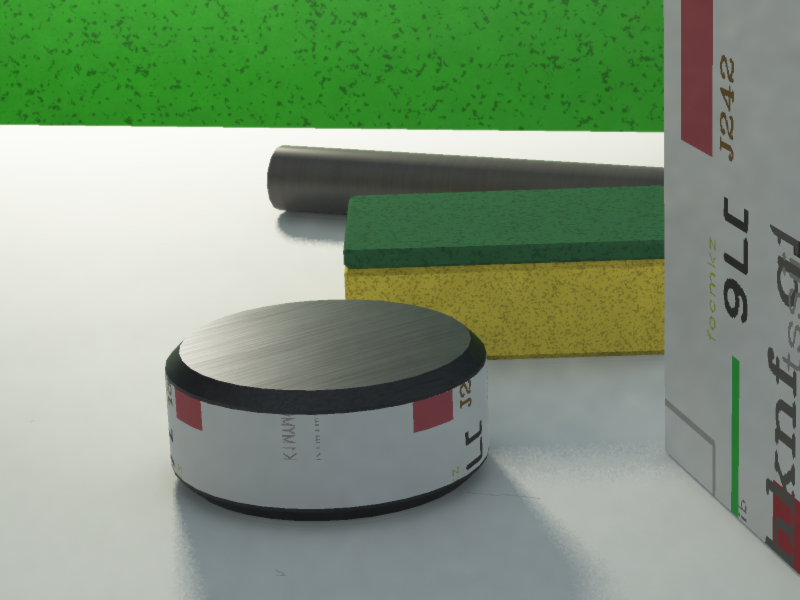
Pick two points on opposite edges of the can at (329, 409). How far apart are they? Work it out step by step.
Actual size ≈ 8.3 cm
Edges: (168, 417), (487, 403)
Apparent size = √((487 - 168)² + (417 - 403)²) = 319 px
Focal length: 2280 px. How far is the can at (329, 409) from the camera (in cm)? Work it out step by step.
Distance = focal length × actual size / apparent size = 2280 × 8.3 / 319 = 59.3 cm
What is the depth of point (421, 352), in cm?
59.0
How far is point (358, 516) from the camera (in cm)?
57.5
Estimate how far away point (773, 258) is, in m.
0.526
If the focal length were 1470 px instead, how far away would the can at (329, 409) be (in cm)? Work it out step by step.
Distance = focal length × actual size / apparent size = 1470 × 8.3 / 319 = 38.2 cm
